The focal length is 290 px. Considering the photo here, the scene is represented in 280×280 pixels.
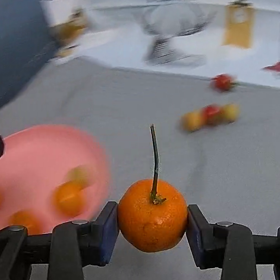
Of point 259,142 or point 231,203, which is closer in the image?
point 231,203

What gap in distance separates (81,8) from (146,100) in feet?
1.05

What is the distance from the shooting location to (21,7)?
541 mm

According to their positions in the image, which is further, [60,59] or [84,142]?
[60,59]

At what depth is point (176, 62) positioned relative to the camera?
1.839ft

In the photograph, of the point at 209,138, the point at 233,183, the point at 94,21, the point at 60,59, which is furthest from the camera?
the point at 94,21

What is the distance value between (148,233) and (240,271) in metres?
0.06

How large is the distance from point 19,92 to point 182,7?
15.24 inches

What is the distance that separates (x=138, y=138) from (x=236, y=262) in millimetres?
352

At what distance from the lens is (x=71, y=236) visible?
8.8cm

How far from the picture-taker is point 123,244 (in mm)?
299

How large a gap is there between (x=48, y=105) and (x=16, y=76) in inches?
4.32

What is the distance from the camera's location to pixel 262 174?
0.35m

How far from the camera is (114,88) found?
51.4 cm

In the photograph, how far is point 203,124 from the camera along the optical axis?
1.396ft

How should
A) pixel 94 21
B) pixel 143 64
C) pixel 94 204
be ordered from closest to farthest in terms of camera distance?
pixel 94 204 → pixel 143 64 → pixel 94 21

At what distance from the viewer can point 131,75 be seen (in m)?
0.54

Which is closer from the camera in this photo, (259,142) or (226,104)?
(259,142)

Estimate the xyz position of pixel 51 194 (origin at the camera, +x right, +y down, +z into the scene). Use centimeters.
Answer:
(-10.9, 6.6, 34.5)

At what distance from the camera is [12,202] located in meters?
0.34

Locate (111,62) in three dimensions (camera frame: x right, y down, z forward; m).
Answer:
(-0.058, -0.155, 0.576)

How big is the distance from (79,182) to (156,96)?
216 mm

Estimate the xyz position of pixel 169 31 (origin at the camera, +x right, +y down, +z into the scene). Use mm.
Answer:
(63, -240, 620)
